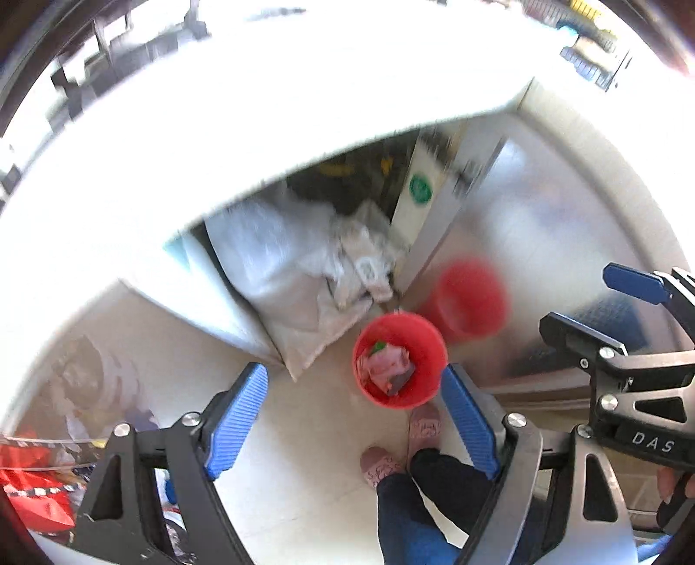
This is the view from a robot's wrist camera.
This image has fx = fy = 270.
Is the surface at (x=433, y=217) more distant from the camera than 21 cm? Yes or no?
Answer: yes
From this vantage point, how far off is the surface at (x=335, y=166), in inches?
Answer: approximately 17.3 in
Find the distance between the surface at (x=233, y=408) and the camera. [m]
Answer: approximately 0.079 m
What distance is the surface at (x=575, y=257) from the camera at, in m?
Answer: approximately 0.210 m
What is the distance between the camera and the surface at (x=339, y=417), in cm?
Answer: approximately 74.5 cm
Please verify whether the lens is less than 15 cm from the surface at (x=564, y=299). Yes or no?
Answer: no
